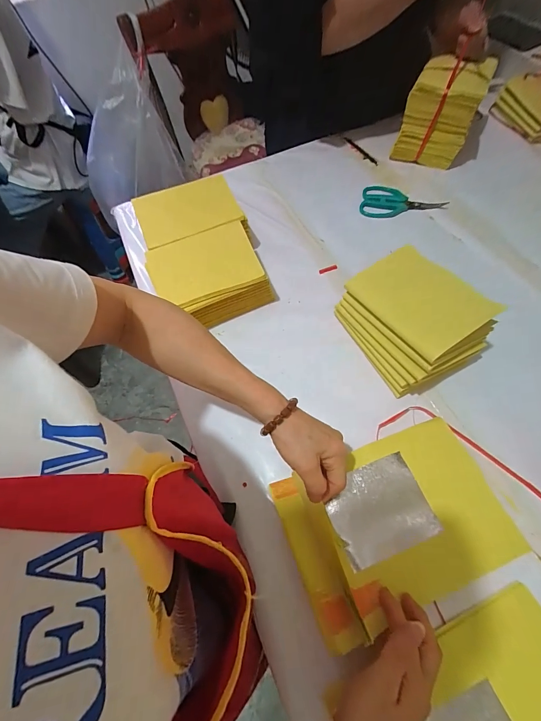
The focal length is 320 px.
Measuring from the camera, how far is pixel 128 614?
0.461 ft

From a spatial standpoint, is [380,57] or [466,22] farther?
[380,57]

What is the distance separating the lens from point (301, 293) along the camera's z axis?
0.544 metres

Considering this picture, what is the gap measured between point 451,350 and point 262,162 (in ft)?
1.970

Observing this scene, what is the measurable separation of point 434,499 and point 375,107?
1.292 metres

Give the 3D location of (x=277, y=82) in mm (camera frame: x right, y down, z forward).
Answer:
(23, -894, 1042)

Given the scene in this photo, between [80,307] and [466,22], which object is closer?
[80,307]

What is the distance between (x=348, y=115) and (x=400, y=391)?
3.750 ft

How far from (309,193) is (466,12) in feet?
1.279

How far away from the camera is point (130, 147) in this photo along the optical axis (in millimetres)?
1162

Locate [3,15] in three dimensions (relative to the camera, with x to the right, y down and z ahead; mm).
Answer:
(-762, -985, 928)

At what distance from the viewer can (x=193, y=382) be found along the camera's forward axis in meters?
0.344

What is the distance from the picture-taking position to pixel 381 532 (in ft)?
1.120

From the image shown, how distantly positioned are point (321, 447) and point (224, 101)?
1331mm

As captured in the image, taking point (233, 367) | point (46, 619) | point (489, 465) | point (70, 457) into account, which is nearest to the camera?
point (46, 619)

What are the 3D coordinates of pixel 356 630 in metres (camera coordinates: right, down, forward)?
(0.076, 0.238, 0.286)

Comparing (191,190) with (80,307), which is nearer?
(80,307)

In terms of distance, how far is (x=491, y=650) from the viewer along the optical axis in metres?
0.311

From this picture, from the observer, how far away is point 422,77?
0.609m

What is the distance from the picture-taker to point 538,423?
1.795ft

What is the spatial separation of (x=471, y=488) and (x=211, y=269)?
0.453 metres

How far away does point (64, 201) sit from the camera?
1.342 m

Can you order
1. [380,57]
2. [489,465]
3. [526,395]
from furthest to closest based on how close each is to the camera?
1. [380,57]
2. [526,395]
3. [489,465]
